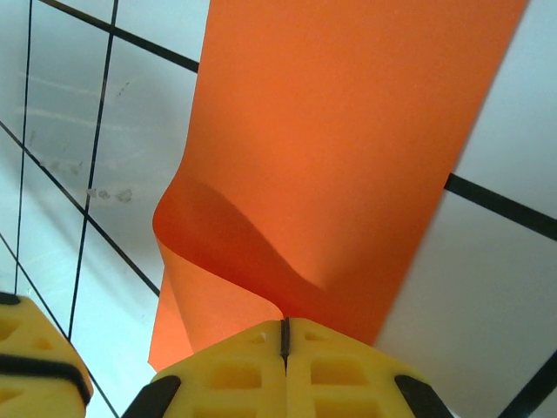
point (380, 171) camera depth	90 mm
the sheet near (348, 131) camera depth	94 mm
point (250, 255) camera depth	119 mm
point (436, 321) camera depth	86 mm
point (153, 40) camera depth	142 mm
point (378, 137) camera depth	90 mm
